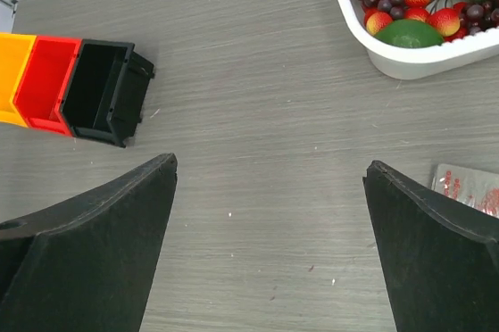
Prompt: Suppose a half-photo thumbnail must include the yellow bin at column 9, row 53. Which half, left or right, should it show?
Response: left

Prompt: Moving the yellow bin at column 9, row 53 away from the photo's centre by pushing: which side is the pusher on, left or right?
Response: right

